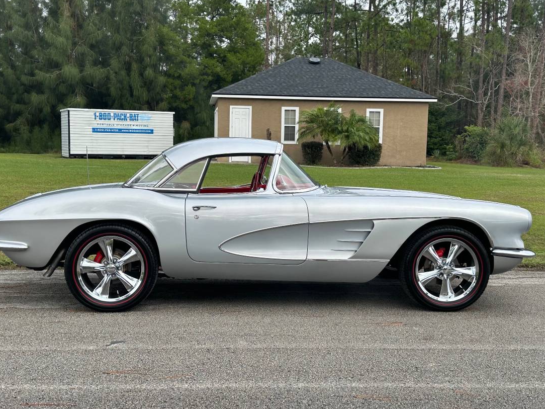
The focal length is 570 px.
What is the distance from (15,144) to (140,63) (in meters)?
10.3

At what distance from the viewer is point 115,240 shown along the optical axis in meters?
4.55

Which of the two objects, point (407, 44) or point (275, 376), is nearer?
point (275, 376)

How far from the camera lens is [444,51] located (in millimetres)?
52255

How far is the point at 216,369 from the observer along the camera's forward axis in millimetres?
3465

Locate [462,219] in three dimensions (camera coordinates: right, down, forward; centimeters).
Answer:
(157, 12, 471)

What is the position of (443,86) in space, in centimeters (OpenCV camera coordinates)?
(1543, -1061, 5103)

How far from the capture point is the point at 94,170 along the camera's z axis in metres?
19.6

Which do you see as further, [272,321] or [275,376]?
[272,321]

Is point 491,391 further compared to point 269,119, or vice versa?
point 269,119

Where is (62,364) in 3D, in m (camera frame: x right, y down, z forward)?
(-1.30, 0.99, 3.48)

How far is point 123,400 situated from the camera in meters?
3.01

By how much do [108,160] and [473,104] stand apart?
1396 inches

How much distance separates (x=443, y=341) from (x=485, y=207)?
1.37 meters

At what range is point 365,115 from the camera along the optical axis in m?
27.3

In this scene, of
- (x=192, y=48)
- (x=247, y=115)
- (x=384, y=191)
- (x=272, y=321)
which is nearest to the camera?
(x=272, y=321)

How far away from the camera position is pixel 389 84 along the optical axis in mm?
28551

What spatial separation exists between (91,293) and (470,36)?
164ft

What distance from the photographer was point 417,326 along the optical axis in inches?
172

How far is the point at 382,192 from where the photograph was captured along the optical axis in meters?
5.23

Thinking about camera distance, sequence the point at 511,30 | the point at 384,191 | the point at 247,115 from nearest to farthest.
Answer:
the point at 384,191
the point at 247,115
the point at 511,30

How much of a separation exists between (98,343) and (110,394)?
831 mm

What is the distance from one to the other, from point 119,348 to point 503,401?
238 cm
